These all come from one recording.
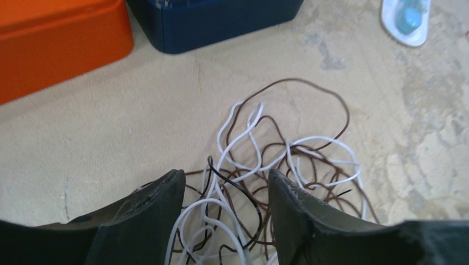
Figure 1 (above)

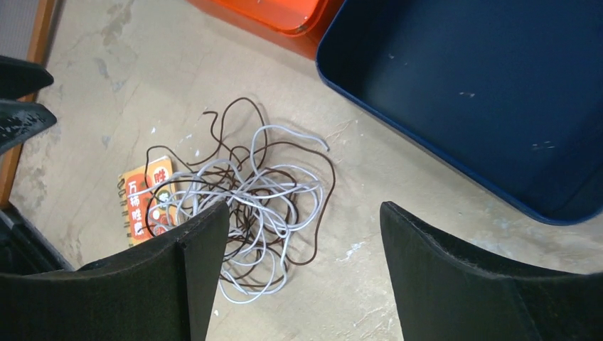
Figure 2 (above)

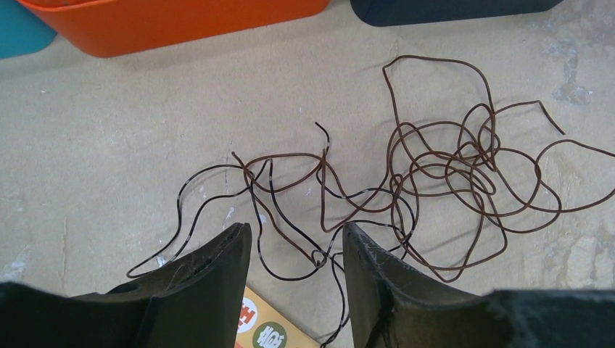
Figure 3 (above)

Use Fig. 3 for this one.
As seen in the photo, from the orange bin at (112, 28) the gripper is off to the right.
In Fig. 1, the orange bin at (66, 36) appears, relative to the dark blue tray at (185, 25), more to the left.
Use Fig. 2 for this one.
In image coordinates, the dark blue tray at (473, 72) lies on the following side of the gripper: right.
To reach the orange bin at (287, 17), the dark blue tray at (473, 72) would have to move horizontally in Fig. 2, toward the left.
